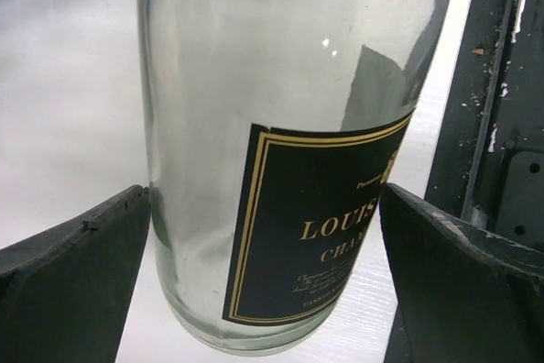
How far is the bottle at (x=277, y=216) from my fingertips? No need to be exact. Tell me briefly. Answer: The separation between the fingertips and the bottle at (x=277, y=216) measures 3 cm.
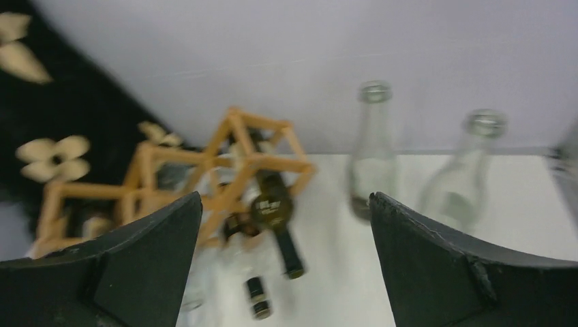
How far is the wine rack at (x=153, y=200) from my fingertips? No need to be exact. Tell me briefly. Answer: The separation between the fingertips and the wine rack at (x=153, y=200) measures 31 cm.
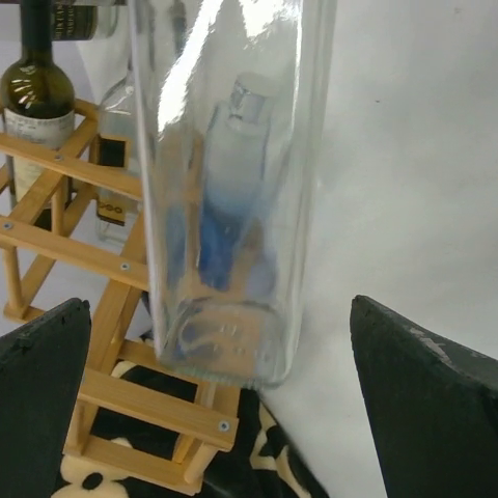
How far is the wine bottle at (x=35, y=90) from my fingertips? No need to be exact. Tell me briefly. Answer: The separation between the fingertips and the wine bottle at (x=35, y=90) measures 39 cm.
